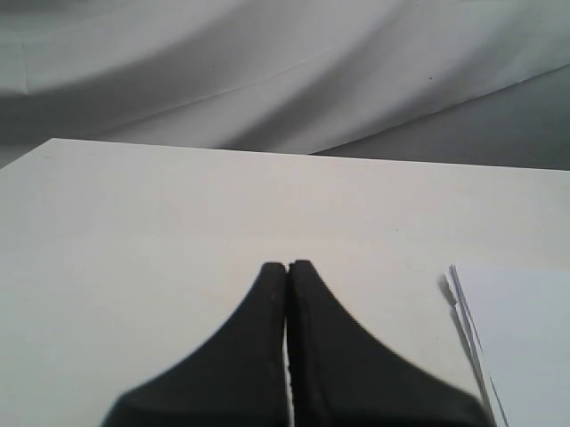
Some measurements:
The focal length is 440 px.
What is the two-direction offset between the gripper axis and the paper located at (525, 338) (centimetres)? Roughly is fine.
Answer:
Right by 18 cm, down by 15 cm
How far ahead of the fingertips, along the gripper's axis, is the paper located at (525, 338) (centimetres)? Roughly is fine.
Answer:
18 cm
